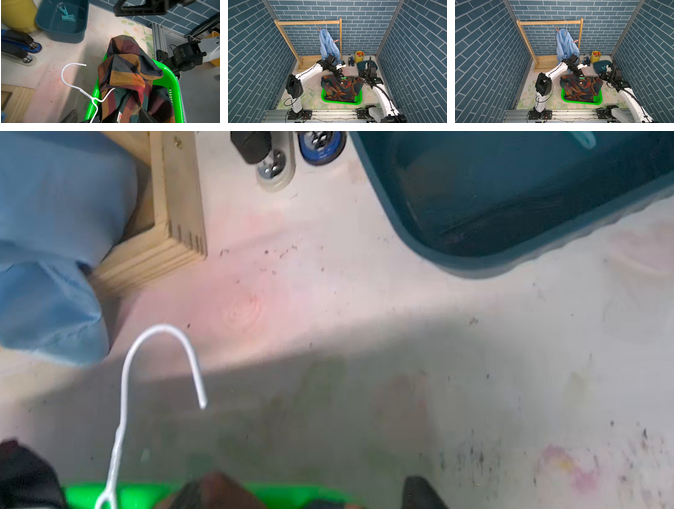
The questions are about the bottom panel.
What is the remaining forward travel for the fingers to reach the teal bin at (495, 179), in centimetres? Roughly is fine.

Still 23 centimetres.

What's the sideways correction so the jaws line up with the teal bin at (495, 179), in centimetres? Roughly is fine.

Approximately 14 centimetres right.

